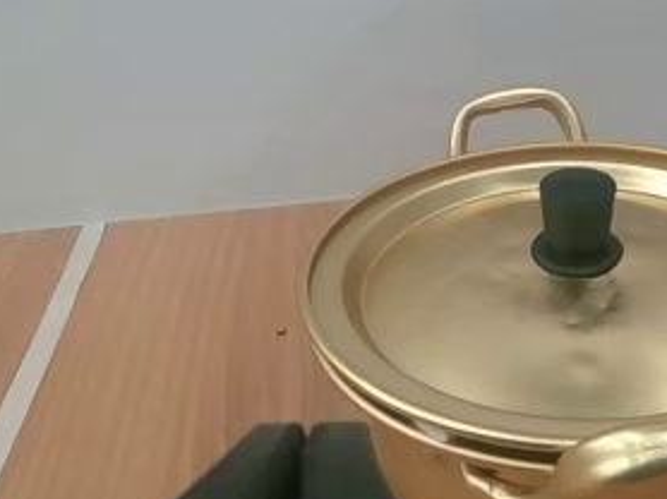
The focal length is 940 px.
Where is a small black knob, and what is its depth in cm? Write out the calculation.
Position in the image: (574, 248)
Edge pixels: (577, 169), (577, 277)
Apparent span = 277 - 169 = 108 px
Actual span ≈ 3.2 cm
Distance = focal length * actual span / apparent span = 940 * 3.2 / 108 = 27.9 cm
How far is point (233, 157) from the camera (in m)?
0.48
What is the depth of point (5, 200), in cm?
48.8
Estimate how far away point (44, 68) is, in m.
0.45
